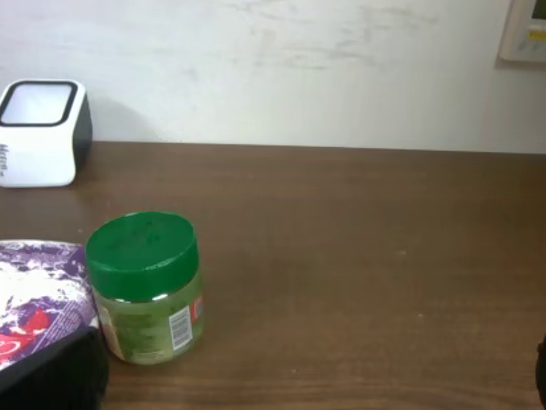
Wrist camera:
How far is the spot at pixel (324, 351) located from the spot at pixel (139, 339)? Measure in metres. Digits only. 0.125
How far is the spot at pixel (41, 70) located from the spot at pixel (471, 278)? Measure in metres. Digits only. 0.575
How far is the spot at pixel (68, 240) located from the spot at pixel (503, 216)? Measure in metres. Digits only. 0.464
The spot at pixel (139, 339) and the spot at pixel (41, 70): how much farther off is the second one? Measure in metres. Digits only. 0.297
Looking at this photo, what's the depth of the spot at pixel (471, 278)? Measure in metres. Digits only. 0.379
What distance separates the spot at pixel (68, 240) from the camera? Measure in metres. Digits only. 0.422
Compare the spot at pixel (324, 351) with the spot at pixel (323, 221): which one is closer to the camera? spot at pixel (324, 351)
